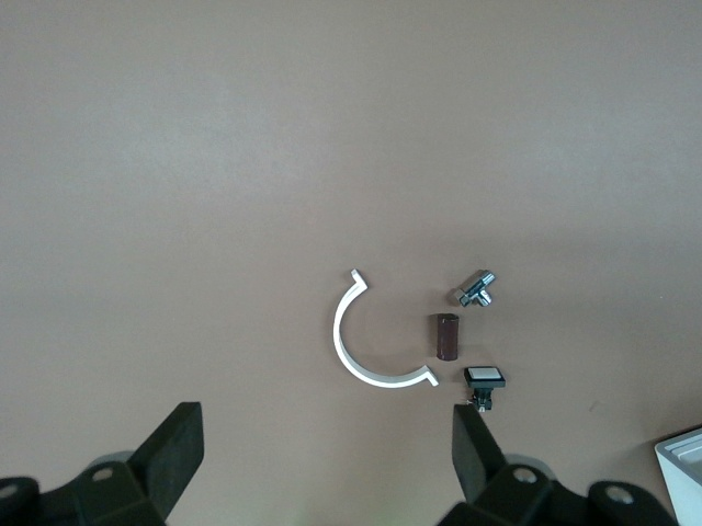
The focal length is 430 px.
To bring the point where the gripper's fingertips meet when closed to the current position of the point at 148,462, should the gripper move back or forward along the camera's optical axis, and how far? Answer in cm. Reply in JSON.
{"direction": "back", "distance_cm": 5.0}

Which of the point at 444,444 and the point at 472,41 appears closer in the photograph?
the point at 472,41

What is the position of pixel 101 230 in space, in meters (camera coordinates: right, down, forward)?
(-0.350, -0.051, 0.584)

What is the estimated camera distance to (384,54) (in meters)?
0.541

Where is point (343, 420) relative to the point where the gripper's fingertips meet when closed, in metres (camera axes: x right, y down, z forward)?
(-0.006, 0.166, 0.470)

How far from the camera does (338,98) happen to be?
551mm

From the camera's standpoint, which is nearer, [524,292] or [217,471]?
[524,292]

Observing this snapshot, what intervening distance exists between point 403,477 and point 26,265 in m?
0.630

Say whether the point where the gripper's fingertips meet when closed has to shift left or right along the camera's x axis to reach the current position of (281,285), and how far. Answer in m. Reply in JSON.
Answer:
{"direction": "left", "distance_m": 0.092}

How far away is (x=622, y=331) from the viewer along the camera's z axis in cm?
60.8

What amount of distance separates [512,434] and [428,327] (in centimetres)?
21.6

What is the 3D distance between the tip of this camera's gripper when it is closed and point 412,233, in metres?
0.442

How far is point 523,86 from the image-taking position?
548 mm

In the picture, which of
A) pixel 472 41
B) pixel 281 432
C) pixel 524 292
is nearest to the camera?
pixel 472 41

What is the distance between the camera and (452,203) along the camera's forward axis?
57.6 centimetres

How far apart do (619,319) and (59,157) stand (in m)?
0.807

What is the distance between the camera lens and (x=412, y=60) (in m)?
0.543

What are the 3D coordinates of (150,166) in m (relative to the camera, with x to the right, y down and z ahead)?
(-0.273, -0.137, 0.568)

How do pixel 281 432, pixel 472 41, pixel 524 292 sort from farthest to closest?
pixel 281 432, pixel 524 292, pixel 472 41

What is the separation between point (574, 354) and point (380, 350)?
0.283 m

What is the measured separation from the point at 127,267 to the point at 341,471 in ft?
1.432

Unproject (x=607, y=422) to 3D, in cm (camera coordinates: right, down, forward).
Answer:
(38.0, 23.3, 63.5)

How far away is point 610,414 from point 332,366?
1.387ft

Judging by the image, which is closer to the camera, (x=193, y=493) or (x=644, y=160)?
(x=644, y=160)

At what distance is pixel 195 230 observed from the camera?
0.583 meters

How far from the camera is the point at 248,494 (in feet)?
2.158

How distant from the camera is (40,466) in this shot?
2.131ft
